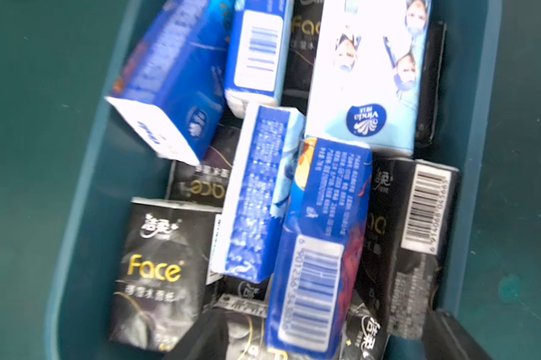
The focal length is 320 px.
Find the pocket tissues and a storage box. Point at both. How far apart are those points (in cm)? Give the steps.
Pocket tissues: pixel (369, 61), depth ≈ 14.8 cm
Storage box: pixel (487, 74), depth ≈ 12.9 cm
Difference in the image plane ≈ 4.6 cm
Depth difference = 14.8 − 12.9 = 1.9 cm
Total distance = √(difference in the image plane² + depth difference²) = √(4.6² + 1.9²) = 5.0 cm
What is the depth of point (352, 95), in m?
0.147
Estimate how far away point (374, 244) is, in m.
0.140
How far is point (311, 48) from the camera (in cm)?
18.0
